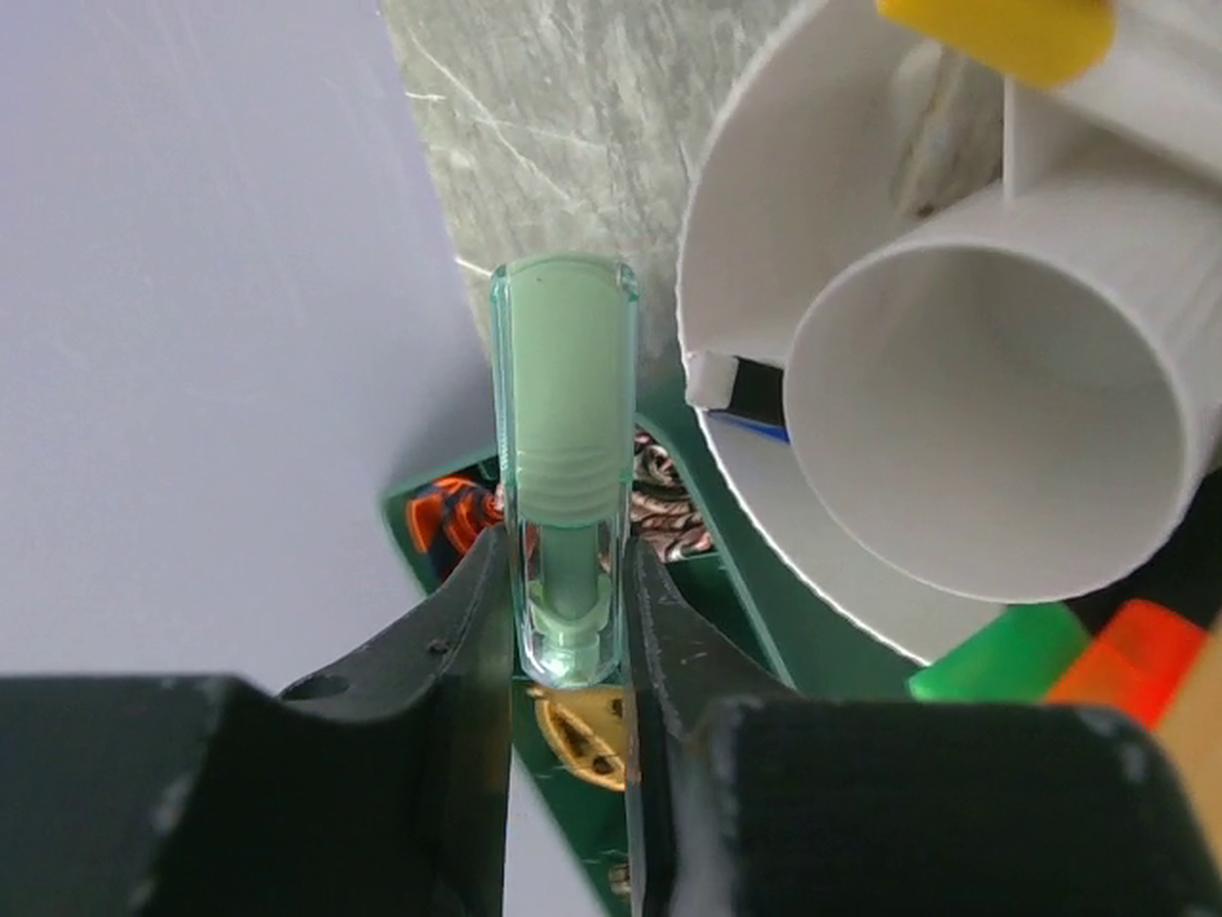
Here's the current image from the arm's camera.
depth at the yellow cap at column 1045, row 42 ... 104 mm.
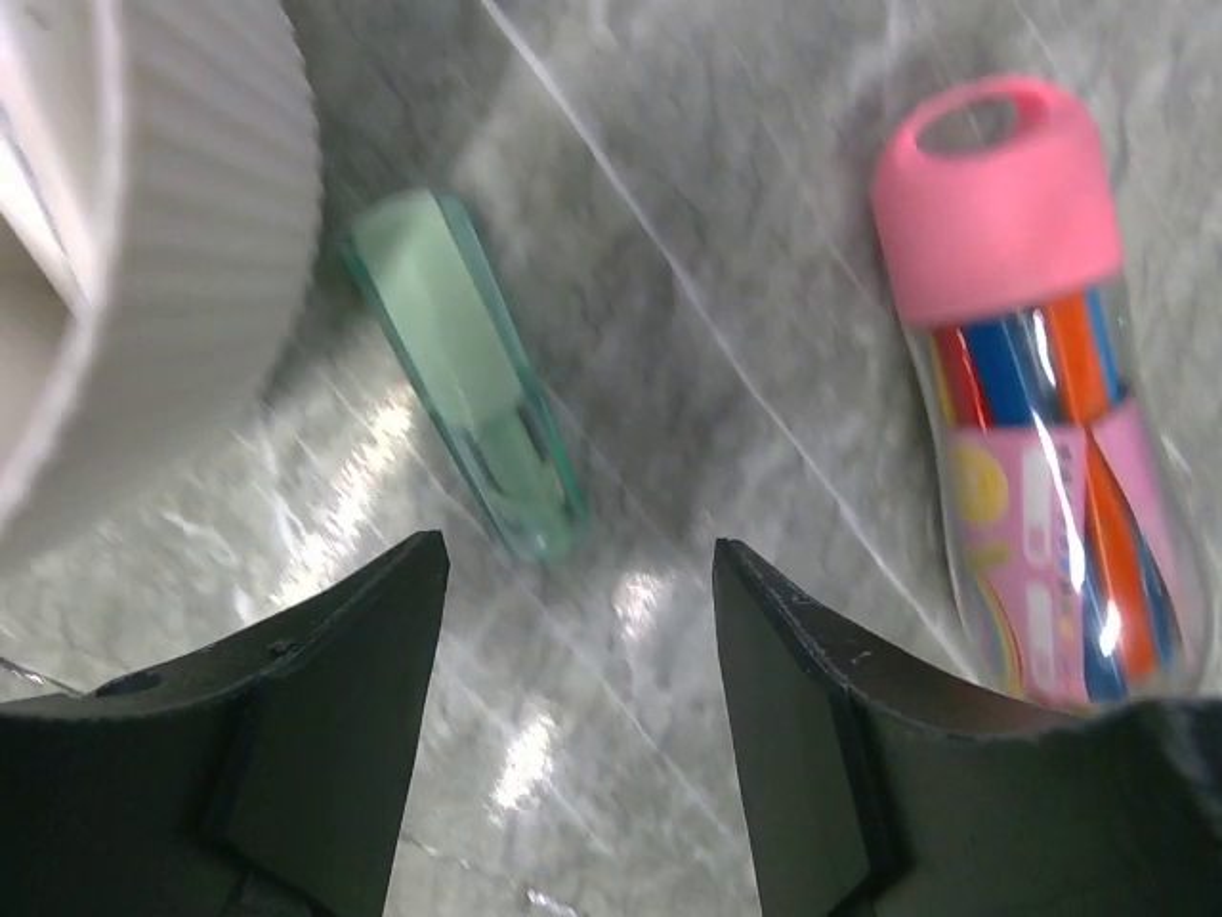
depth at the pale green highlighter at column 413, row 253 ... 155 mm.
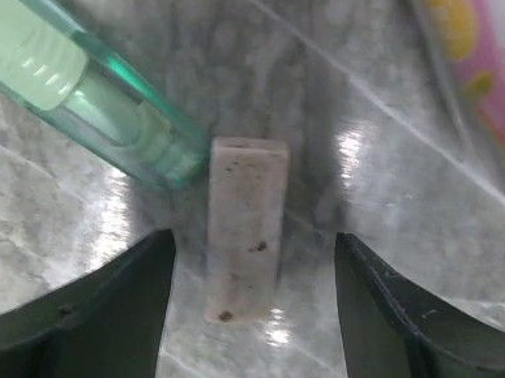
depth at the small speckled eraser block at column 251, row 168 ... 135 mm.
